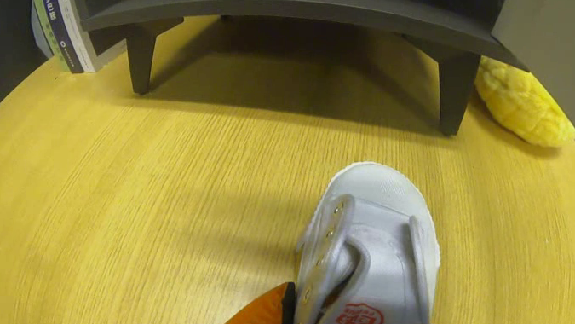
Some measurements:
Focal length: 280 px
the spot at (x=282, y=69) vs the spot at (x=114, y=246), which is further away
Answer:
the spot at (x=282, y=69)
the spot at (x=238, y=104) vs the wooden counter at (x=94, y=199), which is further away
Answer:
the spot at (x=238, y=104)
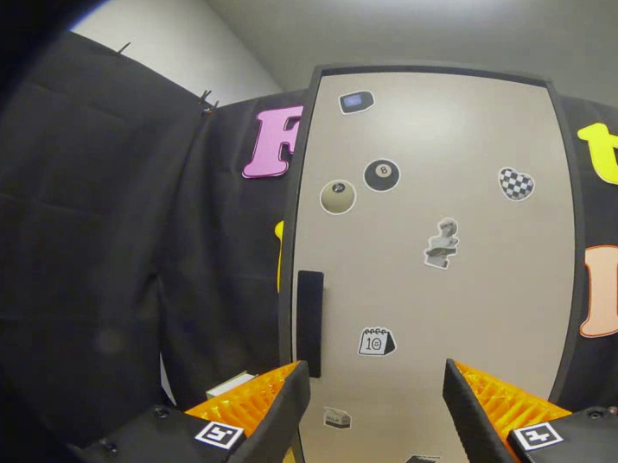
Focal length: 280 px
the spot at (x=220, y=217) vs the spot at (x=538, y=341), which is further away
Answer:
the spot at (x=220, y=217)
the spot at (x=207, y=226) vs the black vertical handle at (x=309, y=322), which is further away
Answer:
the spot at (x=207, y=226)
